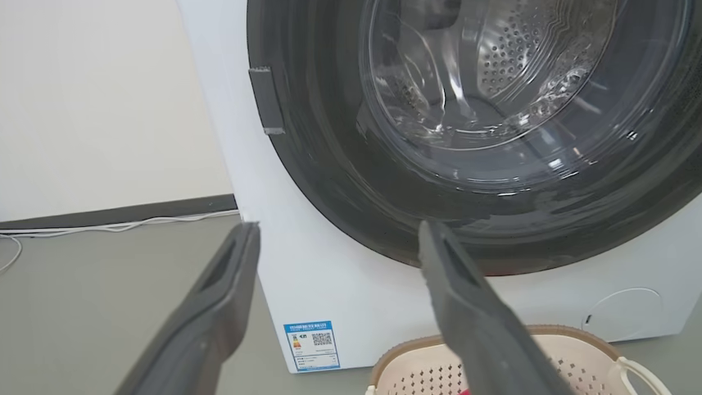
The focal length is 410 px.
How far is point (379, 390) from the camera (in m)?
0.477
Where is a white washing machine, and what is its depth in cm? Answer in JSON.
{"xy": [498, 61], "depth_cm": 42.0}
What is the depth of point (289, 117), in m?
0.381
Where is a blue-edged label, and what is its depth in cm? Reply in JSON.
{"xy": [309, 335], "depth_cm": 59.2}
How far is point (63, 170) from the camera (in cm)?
116.5
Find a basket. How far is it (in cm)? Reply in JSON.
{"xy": [418, 372], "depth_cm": 52.9}
